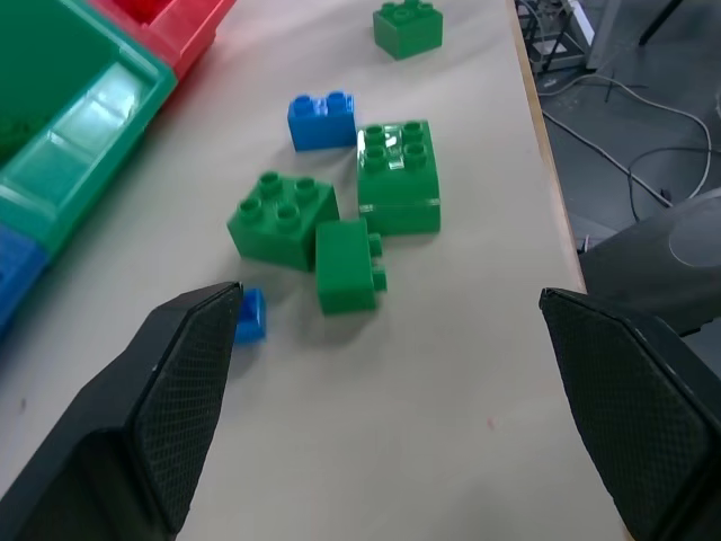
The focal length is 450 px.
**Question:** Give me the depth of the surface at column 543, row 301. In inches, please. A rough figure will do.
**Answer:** 4

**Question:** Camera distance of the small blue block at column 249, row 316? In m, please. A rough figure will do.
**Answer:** 0.15

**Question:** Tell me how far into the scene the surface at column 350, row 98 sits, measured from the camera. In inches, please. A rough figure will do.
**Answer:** 9

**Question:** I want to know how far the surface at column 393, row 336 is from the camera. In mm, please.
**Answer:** 151

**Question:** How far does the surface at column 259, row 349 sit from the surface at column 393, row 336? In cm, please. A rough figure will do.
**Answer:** 5

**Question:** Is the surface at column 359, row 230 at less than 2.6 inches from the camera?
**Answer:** No

